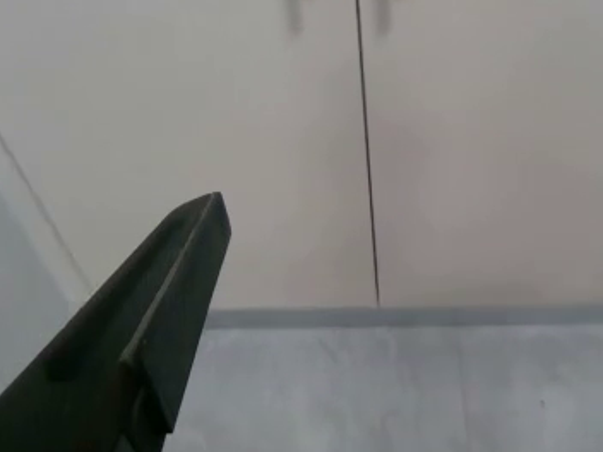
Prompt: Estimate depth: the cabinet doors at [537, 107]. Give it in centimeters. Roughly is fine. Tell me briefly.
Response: Its depth is about 55 cm.

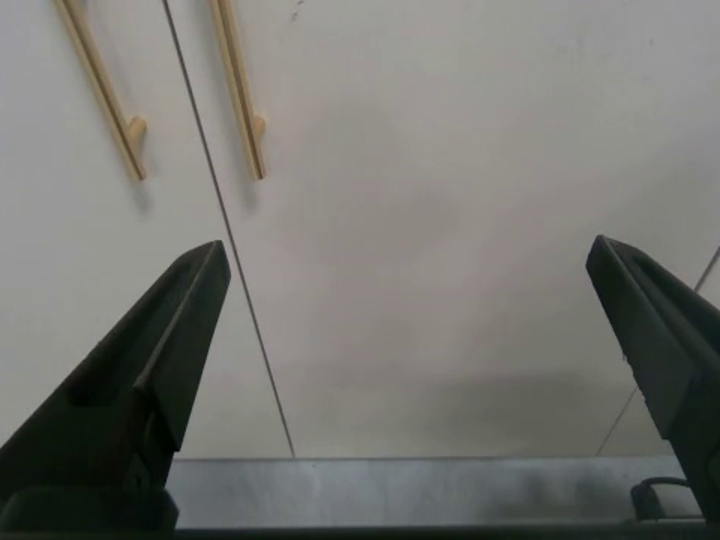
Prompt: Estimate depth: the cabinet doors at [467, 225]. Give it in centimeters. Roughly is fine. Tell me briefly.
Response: Its depth is about 36 cm.

